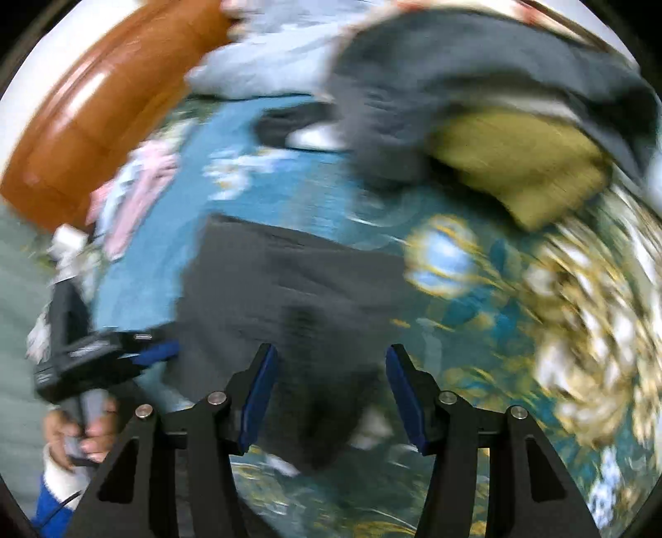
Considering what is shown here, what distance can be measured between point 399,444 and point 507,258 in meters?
0.20

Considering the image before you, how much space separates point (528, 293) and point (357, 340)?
6.65 inches

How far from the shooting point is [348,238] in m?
0.26

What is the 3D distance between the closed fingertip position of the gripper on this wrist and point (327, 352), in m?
0.10

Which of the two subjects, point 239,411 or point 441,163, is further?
point 441,163

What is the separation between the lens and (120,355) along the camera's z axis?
0.20 meters

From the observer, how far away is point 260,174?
35.5 centimetres

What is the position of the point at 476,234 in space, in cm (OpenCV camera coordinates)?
(14.5, -4.8, 21.8)

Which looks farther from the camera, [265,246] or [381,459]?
[265,246]

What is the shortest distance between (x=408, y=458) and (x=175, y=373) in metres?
0.28

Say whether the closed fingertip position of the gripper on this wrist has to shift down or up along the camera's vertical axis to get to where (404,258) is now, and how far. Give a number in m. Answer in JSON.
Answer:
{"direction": "up", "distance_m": 0.061}

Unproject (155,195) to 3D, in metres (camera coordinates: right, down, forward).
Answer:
(-0.418, -0.213, 0.481)

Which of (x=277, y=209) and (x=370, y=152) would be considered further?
(x=277, y=209)

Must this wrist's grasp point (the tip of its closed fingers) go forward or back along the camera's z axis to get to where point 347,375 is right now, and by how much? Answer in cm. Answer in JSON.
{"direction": "forward", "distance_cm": 8.6}

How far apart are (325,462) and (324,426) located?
0.119 ft

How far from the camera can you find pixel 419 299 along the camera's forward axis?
21.8 centimetres

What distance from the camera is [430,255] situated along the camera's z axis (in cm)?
22.7

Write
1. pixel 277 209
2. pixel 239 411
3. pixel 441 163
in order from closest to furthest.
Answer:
pixel 239 411 → pixel 441 163 → pixel 277 209

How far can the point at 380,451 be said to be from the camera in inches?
7.18

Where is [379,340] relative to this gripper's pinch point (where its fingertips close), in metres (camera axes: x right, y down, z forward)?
(0.043, 0.014, 0.088)

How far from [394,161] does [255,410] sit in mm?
223

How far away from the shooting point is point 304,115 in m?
0.35

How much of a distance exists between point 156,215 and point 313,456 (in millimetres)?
540

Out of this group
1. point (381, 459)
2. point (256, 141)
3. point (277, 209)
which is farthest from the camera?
point (256, 141)

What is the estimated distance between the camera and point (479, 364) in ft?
0.59

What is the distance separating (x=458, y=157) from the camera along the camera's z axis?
188 mm

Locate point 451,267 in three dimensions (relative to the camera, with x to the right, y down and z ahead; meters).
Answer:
(0.113, -0.015, 0.217)
